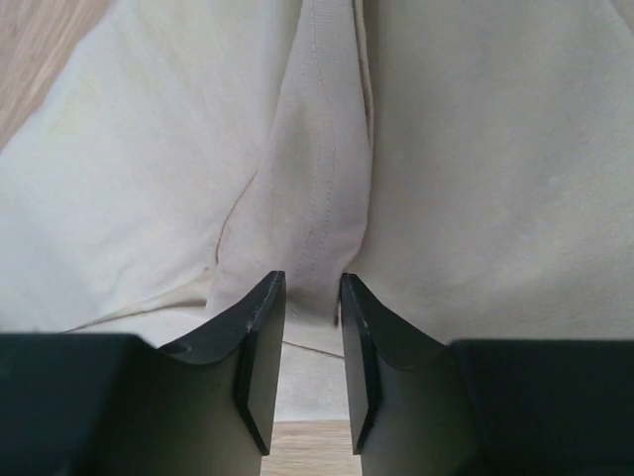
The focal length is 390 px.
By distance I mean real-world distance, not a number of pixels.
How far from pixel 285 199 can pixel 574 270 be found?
4.14 inches

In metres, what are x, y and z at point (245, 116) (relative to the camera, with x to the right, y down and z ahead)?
(-0.031, -0.051, 0.162)

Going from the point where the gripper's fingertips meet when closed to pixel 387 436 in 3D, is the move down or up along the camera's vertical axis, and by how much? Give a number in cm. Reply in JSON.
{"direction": "down", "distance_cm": 1.7}

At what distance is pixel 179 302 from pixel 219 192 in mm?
93

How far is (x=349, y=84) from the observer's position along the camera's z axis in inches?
5.06

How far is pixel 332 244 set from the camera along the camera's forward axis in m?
0.153

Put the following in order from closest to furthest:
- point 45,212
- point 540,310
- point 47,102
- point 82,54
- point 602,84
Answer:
point 602,84 < point 540,310 < point 82,54 < point 47,102 < point 45,212

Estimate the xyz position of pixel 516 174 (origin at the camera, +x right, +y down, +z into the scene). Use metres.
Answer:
(0.064, -0.021, 0.125)

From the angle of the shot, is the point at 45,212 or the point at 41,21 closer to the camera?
the point at 41,21

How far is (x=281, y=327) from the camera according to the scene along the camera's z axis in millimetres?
135

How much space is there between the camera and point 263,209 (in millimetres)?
163

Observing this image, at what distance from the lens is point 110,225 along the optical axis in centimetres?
24.2

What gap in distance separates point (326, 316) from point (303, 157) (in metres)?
0.070

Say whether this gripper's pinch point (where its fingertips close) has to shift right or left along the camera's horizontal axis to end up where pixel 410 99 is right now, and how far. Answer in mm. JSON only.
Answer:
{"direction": "right", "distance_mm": 34}

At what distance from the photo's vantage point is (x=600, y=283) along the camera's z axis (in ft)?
0.414

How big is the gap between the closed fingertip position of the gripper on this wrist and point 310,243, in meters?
0.017

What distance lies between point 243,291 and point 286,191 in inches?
2.31

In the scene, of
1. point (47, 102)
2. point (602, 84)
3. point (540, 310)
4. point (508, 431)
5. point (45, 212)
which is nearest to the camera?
point (508, 431)

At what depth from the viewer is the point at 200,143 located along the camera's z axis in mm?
179

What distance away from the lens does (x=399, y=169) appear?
0.143 metres

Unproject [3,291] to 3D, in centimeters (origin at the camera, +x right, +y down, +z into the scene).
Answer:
(-31.3, 5.3, 38.1)

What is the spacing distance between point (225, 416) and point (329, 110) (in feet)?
0.344

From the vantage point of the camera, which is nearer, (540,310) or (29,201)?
(540,310)

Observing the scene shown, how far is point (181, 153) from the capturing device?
18.7 cm

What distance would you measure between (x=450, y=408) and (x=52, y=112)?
263 millimetres

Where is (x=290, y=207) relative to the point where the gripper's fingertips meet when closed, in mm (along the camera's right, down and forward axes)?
(-8, -30, 6)

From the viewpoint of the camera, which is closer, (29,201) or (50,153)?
(50,153)
